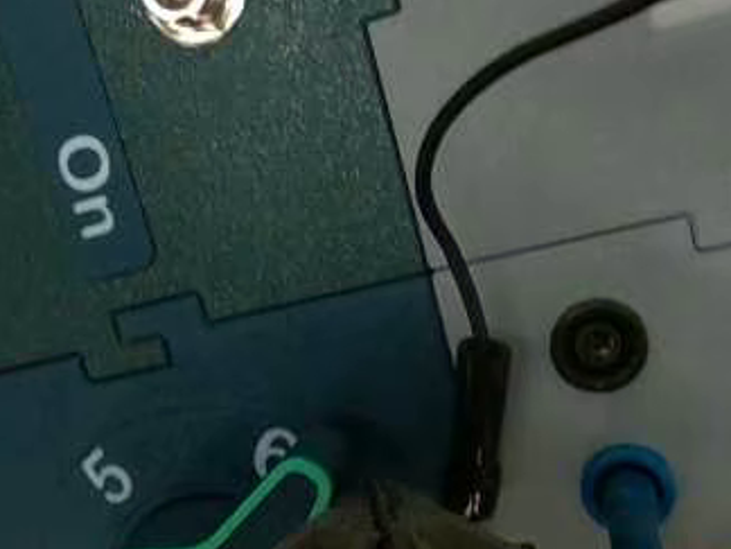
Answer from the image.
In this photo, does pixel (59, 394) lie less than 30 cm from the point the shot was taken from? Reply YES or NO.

YES

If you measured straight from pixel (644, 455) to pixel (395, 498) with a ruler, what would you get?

I'd say 3.9 cm.

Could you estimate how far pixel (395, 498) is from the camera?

I'd estimate 12.9 cm.

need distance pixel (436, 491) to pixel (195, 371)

Roughly 4.4 cm.

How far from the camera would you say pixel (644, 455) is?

I'd estimate 14.2 cm.

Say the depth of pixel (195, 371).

It's roughly 15.8 cm from the lens.

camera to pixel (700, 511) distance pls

Close to 14.3 cm.

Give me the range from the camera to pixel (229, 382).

Its depth is about 15.7 cm.

